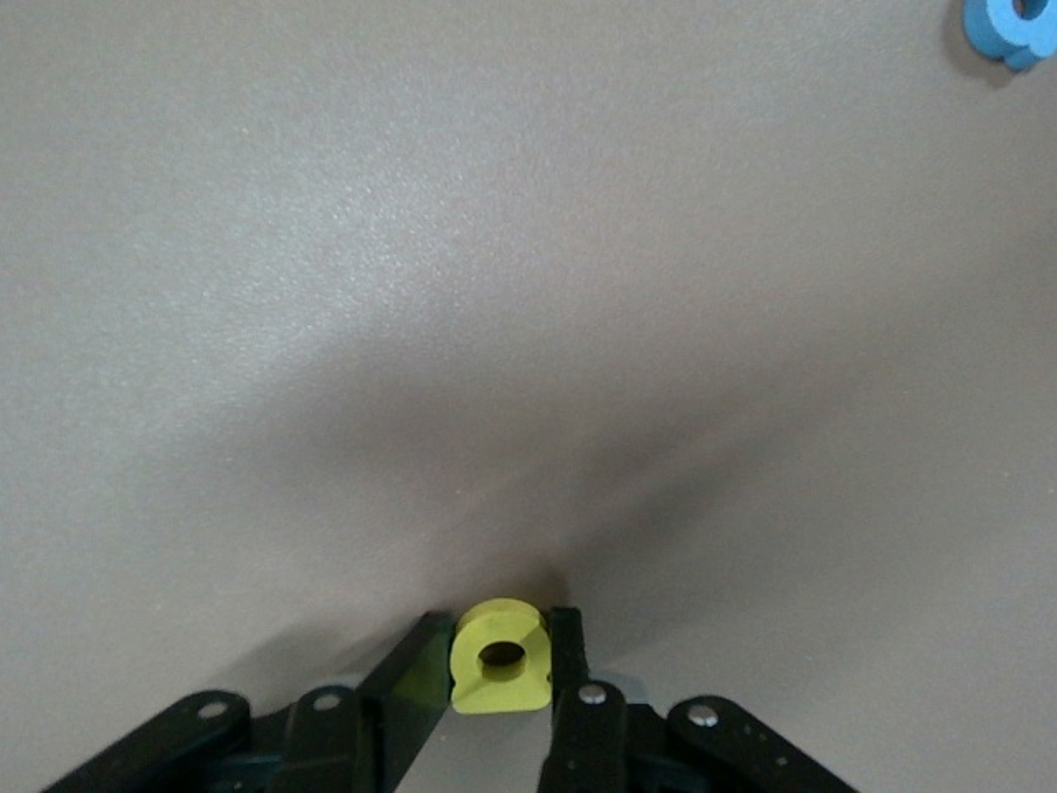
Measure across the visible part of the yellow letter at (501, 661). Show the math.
Real span ≈ 2.6 cm
Endpoints: (501, 598), (501, 711)
Span in the image = 711 - 598 = 113 px
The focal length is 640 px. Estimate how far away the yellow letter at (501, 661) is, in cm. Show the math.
Distance = focal length × real span / span in the image = 640 × 2.6 / 113 = 14.7 cm
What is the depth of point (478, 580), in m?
0.155
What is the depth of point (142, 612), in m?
0.145
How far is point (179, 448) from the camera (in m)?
0.143
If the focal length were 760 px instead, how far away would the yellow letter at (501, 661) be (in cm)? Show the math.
Distance = focal length × real span / span in the image = 760 × 2.6 / 113 = 17.5 cm
